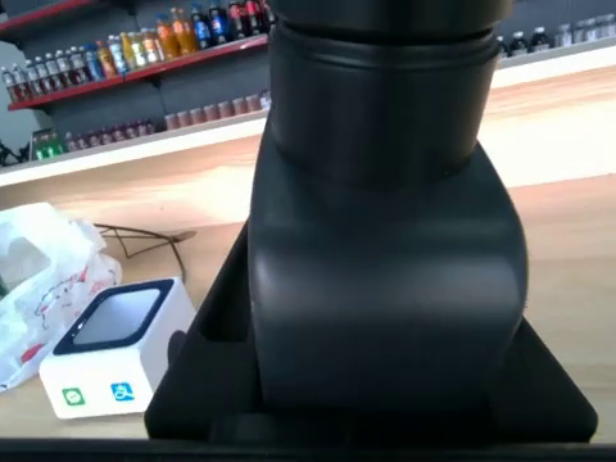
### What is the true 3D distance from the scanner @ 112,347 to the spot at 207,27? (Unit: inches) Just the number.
86.9

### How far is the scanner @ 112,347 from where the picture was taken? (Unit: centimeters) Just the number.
33.4

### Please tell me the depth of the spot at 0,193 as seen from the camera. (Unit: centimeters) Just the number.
81.2

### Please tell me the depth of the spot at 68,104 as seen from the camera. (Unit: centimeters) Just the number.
254.6

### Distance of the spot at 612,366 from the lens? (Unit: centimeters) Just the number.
28.7

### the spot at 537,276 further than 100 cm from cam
nope

